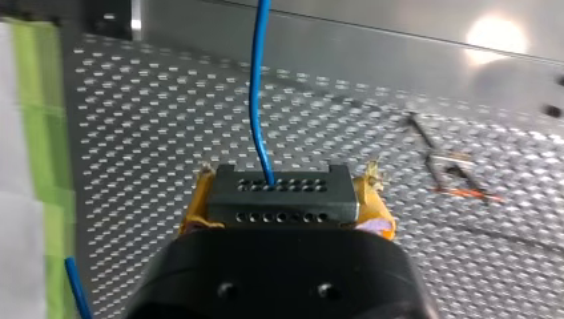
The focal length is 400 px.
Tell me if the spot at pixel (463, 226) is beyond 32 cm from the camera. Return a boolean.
True
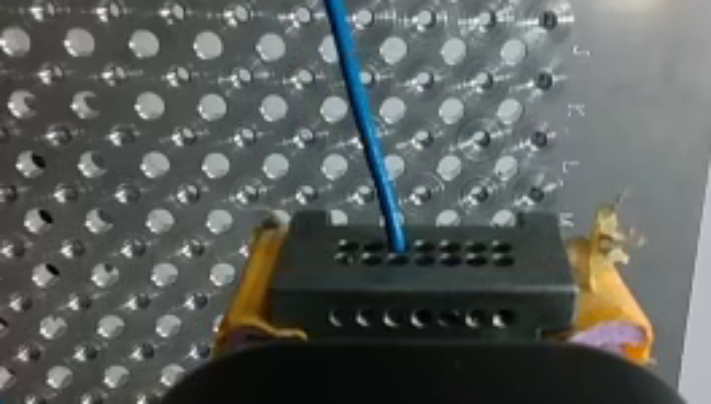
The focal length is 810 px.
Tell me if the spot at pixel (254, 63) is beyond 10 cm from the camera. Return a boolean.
True
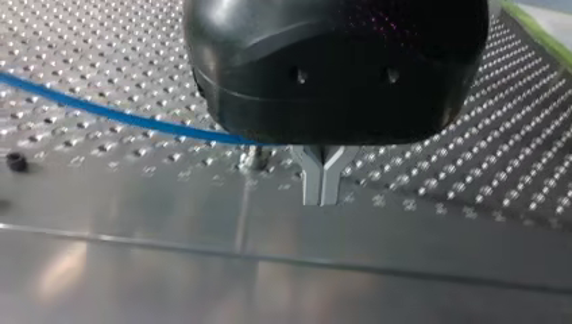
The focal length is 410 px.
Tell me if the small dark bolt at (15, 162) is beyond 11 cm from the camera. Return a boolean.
True
